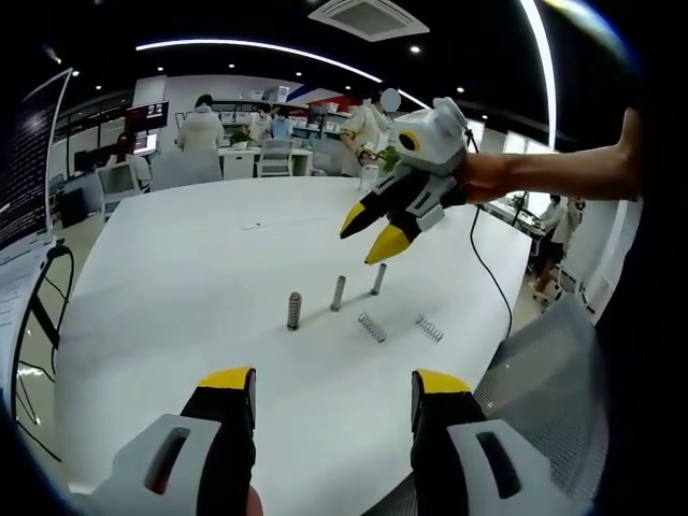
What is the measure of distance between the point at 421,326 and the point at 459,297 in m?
0.156

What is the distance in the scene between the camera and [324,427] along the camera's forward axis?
18.9cm

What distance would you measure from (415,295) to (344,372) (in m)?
0.229

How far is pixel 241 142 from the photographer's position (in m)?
2.951

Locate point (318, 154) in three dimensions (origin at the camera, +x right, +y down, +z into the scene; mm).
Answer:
(-238, -1379, 2500)

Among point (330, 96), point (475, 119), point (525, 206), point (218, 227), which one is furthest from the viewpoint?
point (330, 96)

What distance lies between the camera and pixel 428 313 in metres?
0.376

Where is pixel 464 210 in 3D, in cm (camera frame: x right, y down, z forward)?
(88.6, -40.7, 138.0)

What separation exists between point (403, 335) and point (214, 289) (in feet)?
1.008

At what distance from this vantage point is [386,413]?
8.33 inches

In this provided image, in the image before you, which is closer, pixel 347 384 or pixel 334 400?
pixel 334 400

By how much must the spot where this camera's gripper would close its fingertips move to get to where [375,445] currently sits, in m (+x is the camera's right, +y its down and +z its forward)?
(0.034, 0.121, 0.061)

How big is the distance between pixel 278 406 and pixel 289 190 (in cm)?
86.1

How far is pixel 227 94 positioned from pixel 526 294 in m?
6.823

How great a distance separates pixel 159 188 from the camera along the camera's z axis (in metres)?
0.854

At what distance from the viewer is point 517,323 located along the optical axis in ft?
5.549

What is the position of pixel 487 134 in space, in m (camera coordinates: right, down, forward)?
(3.718, -3.328, 4.031)

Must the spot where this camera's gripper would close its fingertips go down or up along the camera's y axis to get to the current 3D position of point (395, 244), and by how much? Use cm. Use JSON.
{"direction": "up", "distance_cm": 8.3}

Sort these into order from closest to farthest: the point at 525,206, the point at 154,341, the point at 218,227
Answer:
the point at 154,341
the point at 218,227
the point at 525,206

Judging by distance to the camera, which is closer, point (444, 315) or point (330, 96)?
point (444, 315)

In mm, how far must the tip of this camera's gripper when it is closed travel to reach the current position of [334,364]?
157

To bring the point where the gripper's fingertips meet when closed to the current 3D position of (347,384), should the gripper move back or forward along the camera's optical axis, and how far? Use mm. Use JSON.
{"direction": "forward", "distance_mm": 124}

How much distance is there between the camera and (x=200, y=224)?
523mm

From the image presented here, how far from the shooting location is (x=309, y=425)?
18.9cm

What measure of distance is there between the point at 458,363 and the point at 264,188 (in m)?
0.924

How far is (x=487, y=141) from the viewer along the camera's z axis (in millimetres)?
4089

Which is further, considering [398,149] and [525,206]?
[525,206]
